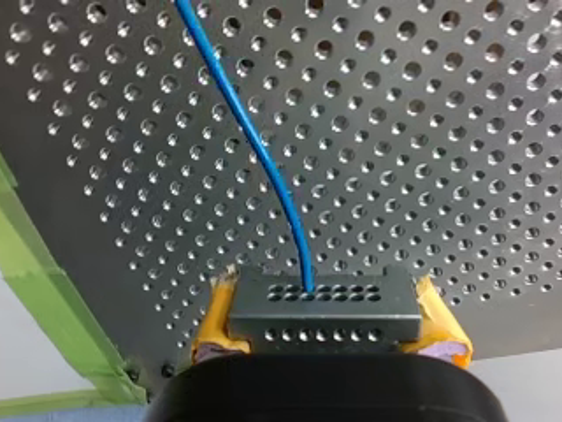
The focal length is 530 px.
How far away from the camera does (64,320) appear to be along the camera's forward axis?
38.8 centimetres

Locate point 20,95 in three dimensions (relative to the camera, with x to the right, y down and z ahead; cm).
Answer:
(-13.4, -5.9, 28.4)

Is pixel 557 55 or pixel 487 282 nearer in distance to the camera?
pixel 557 55

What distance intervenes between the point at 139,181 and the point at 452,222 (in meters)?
0.187

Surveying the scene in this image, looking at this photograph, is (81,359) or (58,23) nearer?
(58,23)

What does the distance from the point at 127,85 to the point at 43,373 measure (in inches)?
10.79

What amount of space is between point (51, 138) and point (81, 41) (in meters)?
0.060

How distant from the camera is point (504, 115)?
10.79 inches

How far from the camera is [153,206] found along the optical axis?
32.2 centimetres

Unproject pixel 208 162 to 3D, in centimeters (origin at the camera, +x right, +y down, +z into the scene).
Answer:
(-4.1, -2.7, 30.2)

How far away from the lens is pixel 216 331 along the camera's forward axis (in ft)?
0.378

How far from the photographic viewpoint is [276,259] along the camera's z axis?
0.343 meters

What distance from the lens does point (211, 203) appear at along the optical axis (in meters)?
0.318

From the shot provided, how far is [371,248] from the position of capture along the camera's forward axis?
0.333 meters

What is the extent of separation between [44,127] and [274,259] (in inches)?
5.97

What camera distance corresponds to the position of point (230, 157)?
11.76 inches

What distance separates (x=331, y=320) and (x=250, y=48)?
18.4 centimetres

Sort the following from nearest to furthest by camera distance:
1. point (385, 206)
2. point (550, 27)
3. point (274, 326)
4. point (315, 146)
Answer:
point (274, 326) < point (550, 27) < point (315, 146) < point (385, 206)

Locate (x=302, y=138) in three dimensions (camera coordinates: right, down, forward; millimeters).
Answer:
(12, -40, 290)

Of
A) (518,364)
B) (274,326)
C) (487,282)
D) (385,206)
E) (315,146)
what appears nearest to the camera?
(274,326)

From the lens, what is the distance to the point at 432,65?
26.1 cm

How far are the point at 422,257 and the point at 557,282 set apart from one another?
9.5 centimetres

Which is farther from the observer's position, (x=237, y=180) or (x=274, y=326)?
(x=237, y=180)
